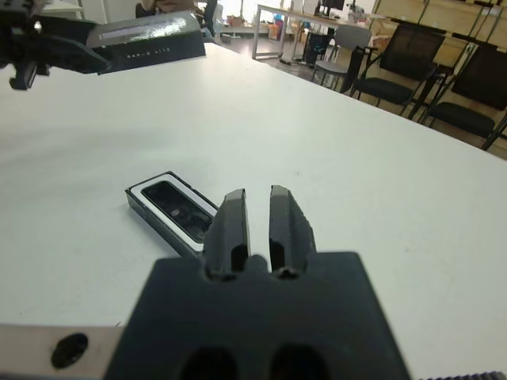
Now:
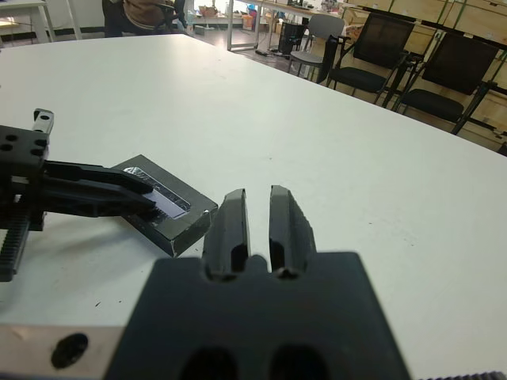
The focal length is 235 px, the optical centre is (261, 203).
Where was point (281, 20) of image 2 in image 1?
[307, 30]
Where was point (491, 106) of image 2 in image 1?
out of view
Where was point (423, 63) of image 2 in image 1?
[453, 76]
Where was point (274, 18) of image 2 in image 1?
[300, 28]
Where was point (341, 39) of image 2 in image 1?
[367, 50]
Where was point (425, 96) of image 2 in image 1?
[453, 109]
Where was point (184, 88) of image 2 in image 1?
[207, 95]
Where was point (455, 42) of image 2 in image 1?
[487, 56]
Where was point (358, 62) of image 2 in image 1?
[384, 72]
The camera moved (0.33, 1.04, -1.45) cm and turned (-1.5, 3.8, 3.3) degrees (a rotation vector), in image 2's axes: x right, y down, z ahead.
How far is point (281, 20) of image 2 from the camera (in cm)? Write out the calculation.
Same point in image 1: (307, 30)
Lens distortion: small
With the camera's turn undone = (307, 30) rotated by (1.5, -3.8, -3.3) degrees = (281, 20)
Shift in x = 281 - 281 = 0 px, too small to triangulate
Depth ≈ 358.4 cm
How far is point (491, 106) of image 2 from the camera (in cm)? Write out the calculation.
Same point in image 1: out of view, so can't triangulate
Depth ≈ 193.1 cm
